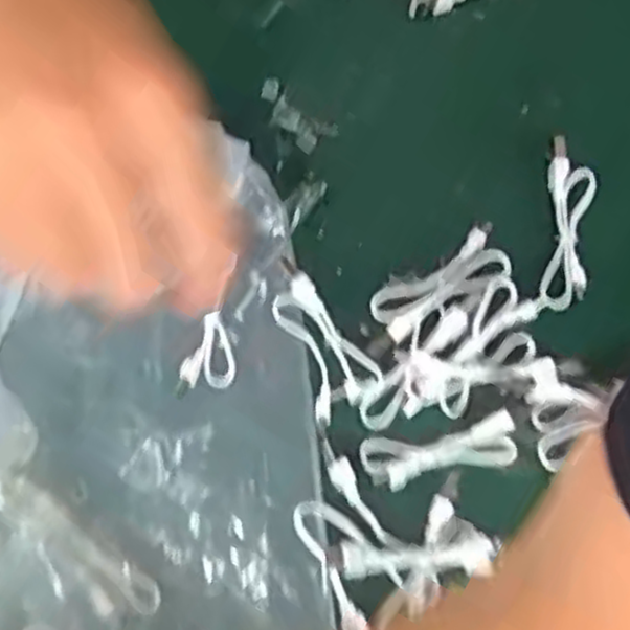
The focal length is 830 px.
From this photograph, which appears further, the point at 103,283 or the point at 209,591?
the point at 209,591

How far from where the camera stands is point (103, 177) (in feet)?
0.76

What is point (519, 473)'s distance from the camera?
0.35m

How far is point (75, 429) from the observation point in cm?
37.5

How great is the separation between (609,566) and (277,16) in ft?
1.07

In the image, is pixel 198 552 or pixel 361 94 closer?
pixel 198 552

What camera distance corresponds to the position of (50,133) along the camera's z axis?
22.4 cm

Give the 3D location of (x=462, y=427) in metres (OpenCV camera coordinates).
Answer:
(0.065, 0.050, 0.363)

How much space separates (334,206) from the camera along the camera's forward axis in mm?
399

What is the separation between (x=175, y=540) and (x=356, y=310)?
0.431 feet

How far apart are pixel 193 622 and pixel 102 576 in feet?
0.14

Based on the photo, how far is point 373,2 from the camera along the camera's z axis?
1.398 ft

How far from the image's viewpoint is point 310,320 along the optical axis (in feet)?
1.22

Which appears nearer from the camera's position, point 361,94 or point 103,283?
point 103,283

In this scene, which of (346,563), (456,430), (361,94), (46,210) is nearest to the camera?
(46,210)

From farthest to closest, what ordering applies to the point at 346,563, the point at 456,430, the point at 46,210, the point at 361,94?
the point at 361,94 > the point at 456,430 > the point at 346,563 > the point at 46,210

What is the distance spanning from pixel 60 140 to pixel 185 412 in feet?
0.56

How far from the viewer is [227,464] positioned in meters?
0.36

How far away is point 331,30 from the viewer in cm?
42.4

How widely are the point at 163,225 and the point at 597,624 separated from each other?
0.15 meters

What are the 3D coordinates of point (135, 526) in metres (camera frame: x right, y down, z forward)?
(-0.078, 0.093, 0.359)

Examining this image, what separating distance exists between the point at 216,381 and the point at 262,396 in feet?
0.07

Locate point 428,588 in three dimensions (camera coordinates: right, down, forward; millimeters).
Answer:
(47, 114, 339)
